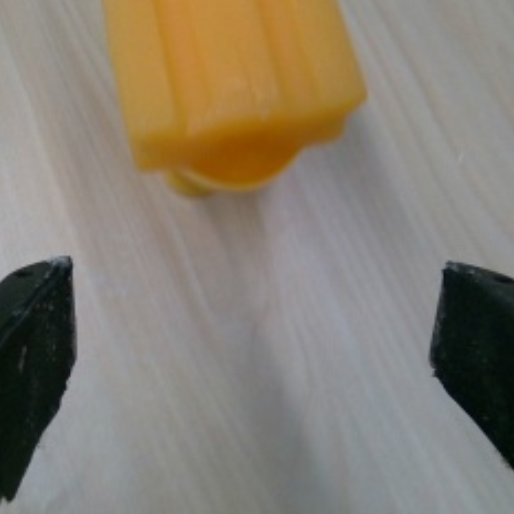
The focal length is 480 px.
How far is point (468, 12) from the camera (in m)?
0.252
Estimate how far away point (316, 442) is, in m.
0.194
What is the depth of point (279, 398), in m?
0.198
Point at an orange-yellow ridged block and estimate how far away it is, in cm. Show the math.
Location: (241, 87)
Edge pixels: (120, 89), (365, 89)
Size in the image = 365 - 120 = 245 px
Real size ≈ 7.1 cm
Distance from the camera = focal length * real size / size in the image = 480 * 7.1 / 245 = 13.9 cm
